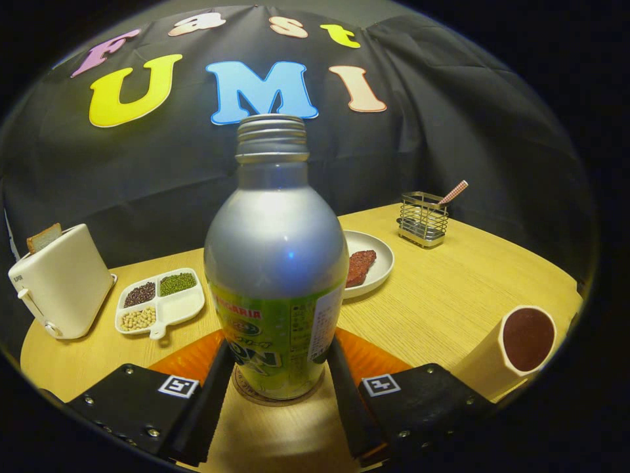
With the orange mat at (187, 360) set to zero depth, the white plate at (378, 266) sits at 9.1 in.
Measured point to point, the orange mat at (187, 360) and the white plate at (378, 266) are 11.2 in apart.
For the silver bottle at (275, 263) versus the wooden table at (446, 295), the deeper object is the wooden table.
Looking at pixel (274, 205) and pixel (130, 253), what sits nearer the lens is pixel (274, 205).
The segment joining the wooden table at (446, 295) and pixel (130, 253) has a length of 27.9 in.
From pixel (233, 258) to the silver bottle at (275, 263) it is 0.6 in.
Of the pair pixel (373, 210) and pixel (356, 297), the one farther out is pixel (373, 210).
